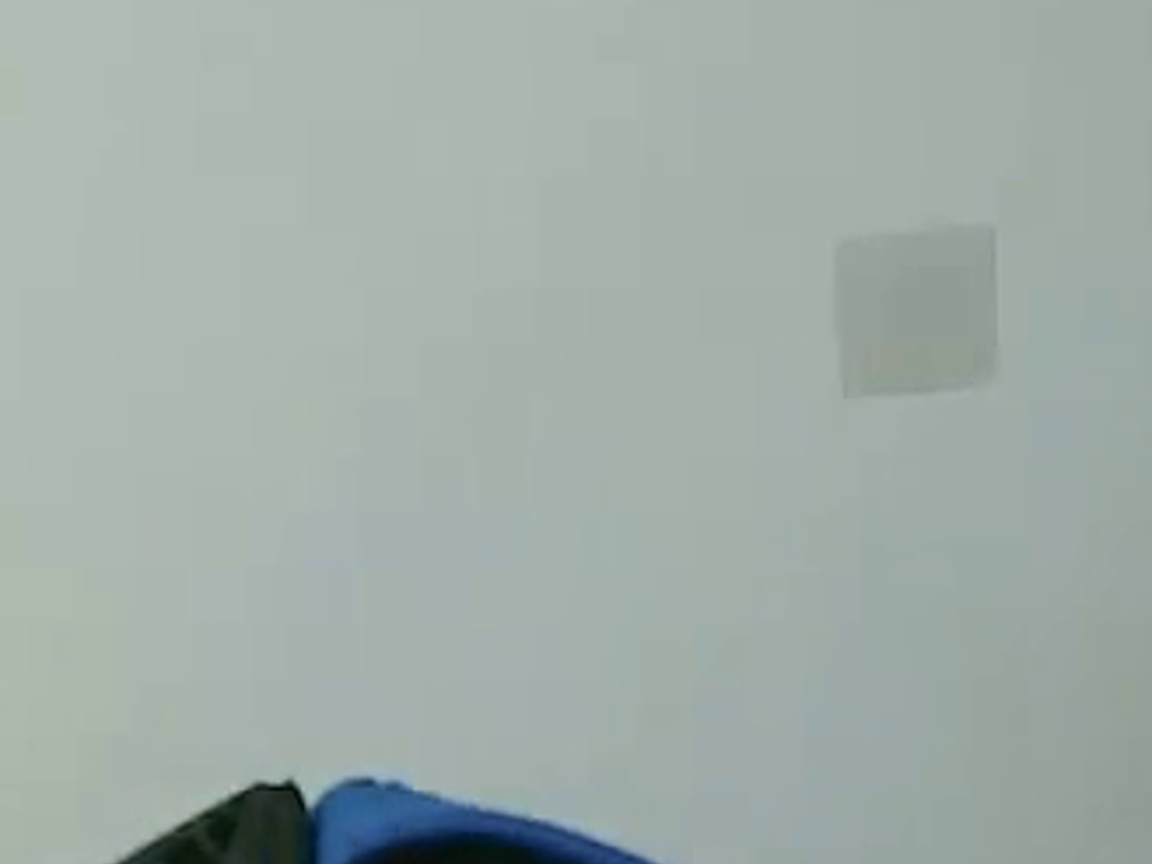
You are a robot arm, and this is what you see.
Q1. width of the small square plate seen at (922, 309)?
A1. approximately 2.3 in

